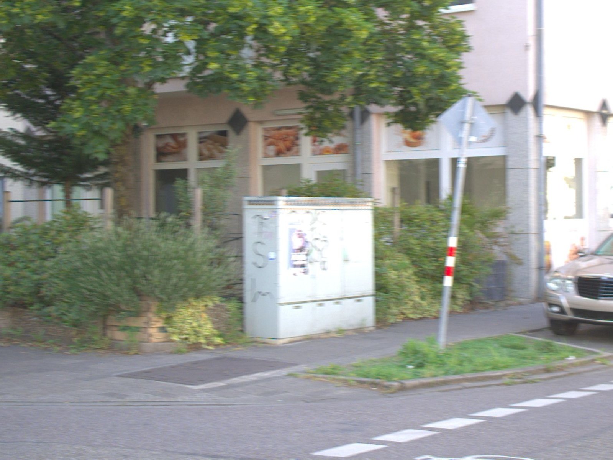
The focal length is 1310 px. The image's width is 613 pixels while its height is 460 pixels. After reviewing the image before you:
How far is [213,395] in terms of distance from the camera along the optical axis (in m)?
11.5

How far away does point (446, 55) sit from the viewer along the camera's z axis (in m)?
16.2

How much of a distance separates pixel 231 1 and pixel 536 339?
535cm

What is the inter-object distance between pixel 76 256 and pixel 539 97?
9.43 metres

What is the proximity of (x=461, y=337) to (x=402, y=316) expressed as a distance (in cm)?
179

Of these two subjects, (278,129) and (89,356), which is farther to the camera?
(278,129)

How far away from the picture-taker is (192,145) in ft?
85.1

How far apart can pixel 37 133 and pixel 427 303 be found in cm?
1324

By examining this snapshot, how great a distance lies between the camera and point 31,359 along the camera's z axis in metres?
13.9

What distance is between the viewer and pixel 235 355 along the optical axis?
1385cm

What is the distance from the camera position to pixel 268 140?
81.0 feet

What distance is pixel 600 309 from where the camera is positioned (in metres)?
15.3

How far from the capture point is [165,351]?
14066mm

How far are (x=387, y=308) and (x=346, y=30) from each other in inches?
142

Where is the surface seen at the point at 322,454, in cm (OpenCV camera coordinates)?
(10, 142, 835)

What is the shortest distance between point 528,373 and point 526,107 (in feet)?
30.8

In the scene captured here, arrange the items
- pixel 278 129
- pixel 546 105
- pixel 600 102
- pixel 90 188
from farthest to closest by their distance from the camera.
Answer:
pixel 90 188, pixel 278 129, pixel 600 102, pixel 546 105

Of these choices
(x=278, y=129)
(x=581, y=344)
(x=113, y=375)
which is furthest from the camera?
(x=278, y=129)

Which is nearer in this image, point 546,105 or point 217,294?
point 217,294

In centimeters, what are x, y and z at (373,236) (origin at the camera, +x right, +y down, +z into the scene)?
(82, 8, 1609)

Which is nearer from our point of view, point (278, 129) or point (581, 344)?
point (581, 344)

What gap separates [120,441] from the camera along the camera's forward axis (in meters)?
9.00

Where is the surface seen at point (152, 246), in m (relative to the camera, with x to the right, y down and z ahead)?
(-1.63, 0.18, 13.84)
